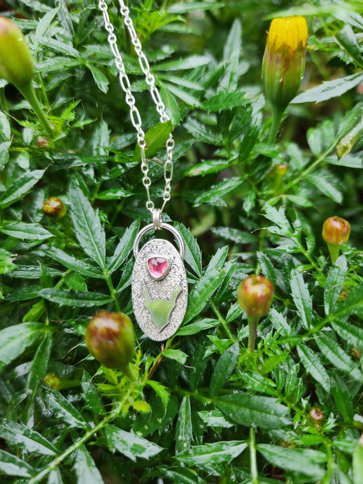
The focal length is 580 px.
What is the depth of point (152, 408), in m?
0.163
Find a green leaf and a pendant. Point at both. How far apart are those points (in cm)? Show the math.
Green leaf: at (87, 225), depth ≈ 17.6 cm
Pendant: at (159, 284), depth ≈ 17.9 cm
Difference across the image ≈ 2.8 cm
Depth difference = 17.9 − 17.6 = 0.3 cm
Total distance = √(difference across the image² + depth difference²) = √(2.8² + 0.3²) = 2.8 cm
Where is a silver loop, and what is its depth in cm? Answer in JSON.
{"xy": [164, 227], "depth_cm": 18.6}
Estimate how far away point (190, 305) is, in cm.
17.3
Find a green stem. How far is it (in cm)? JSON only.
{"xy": [35, 105], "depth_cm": 17.5}
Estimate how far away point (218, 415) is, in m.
0.158
